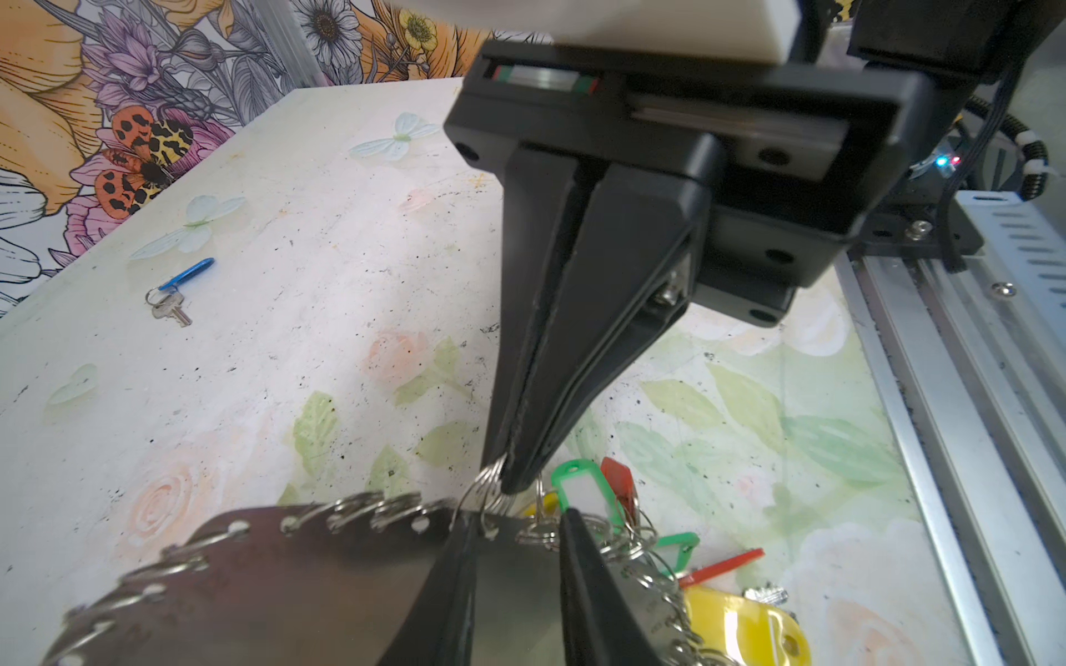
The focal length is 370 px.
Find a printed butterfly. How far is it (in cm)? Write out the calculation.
Pixel: (157, 142)
Edge pixels: (117, 219), (156, 121)
Apparent span = sqrt((156 - 117)^2 + (219 - 121)^2) = 105 px
True span ≈ 13.2 cm
Distance from the camera = focal length * true span / apparent span = 370 * 13.2 / 105 = 46.5 cm
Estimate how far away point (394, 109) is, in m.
0.518
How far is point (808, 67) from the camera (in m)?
0.069
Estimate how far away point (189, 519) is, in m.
0.210
